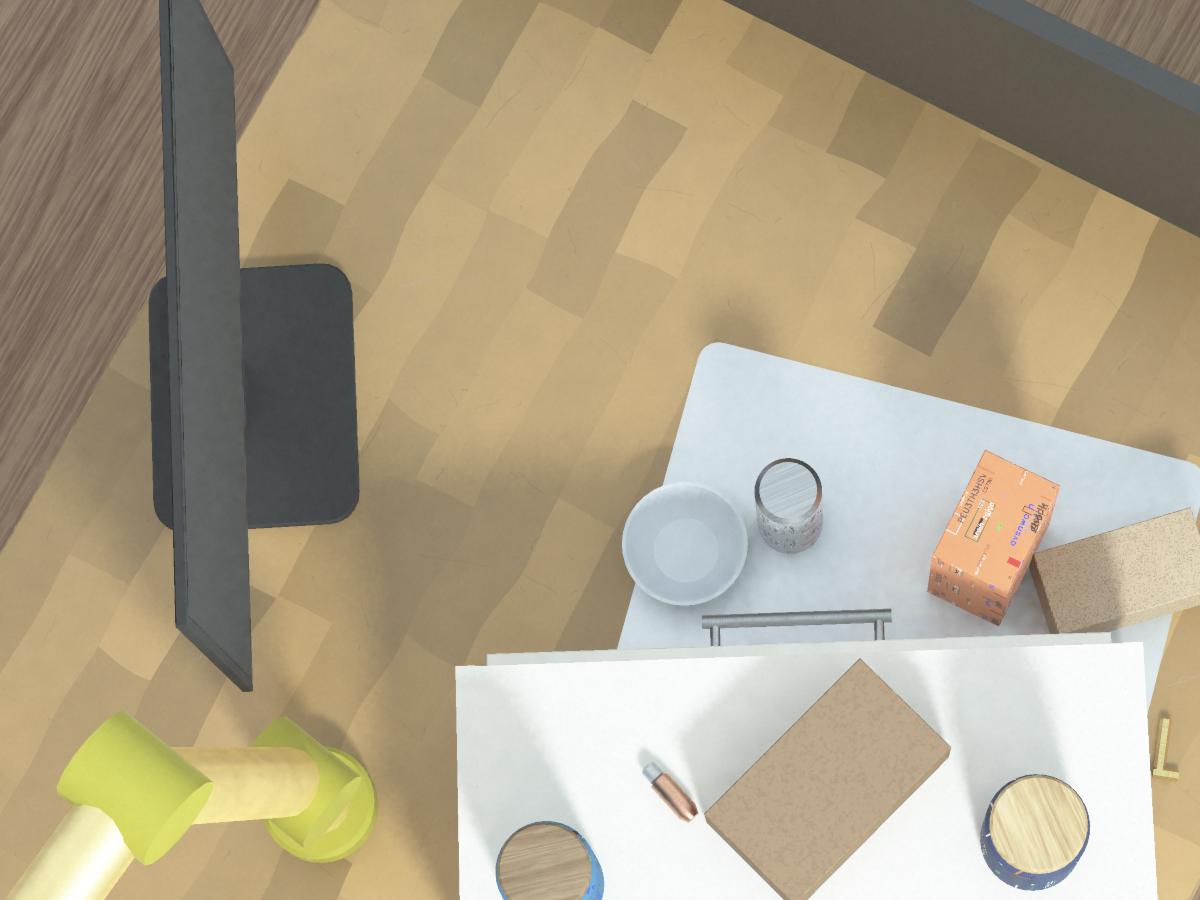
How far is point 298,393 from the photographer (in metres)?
3.16

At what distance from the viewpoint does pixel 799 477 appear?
2.99 m

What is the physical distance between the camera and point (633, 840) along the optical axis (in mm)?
2905

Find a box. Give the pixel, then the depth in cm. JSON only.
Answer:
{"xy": [1120, 575], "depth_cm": 302.8}

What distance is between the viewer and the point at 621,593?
3.12 metres

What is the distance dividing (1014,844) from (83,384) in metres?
1.65

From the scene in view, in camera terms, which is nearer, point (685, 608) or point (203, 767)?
point (203, 767)

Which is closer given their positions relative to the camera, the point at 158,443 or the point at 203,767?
the point at 203,767

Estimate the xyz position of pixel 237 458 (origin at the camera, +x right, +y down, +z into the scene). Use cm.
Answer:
(-28.6, 0.7, 302.0)

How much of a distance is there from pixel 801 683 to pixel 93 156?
60.44 inches

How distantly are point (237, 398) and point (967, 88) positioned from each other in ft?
2.10

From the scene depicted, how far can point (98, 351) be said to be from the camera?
4144mm

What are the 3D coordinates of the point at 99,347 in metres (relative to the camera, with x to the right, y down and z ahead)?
(-0.542, -0.111, 4.145)

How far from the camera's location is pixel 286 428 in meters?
3.15

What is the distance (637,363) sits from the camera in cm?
315.6

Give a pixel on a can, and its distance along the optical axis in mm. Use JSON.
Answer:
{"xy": [789, 505], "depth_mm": 2987}

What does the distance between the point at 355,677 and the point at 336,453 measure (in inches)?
7.30

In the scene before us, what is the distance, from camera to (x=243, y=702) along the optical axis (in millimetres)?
3117

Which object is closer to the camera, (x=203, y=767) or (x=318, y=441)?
(x=203, y=767)
